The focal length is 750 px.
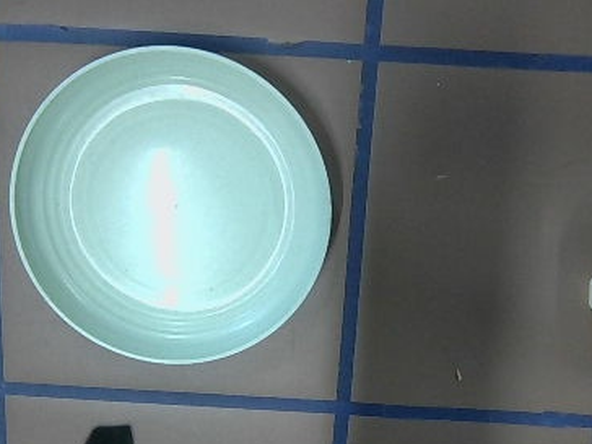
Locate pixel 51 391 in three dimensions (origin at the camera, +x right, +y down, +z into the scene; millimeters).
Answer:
(-168, 116, 514)

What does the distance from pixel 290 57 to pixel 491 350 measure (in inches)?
9.19

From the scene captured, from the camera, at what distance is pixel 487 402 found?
507 millimetres

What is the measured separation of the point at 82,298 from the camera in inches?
19.55

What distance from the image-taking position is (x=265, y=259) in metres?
0.49

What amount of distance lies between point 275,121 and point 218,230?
0.261 ft

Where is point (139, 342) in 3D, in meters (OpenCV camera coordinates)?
(-0.104, 0.080, 0.497)

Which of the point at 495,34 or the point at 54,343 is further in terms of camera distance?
the point at 54,343

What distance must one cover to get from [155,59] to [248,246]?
13.1cm

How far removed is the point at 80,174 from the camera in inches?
19.28

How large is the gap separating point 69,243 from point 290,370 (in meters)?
0.17

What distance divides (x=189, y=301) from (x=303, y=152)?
12.4 centimetres

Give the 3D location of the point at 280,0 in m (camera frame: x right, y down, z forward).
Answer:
(-0.010, -0.137, 0.477)

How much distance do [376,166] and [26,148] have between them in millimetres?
223

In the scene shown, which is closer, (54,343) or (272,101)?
(272,101)

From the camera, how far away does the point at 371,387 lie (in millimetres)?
507

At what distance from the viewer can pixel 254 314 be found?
19.54 inches

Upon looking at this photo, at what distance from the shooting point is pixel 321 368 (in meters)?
0.51

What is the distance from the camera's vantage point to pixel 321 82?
48.3cm

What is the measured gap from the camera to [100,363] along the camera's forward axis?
510 millimetres
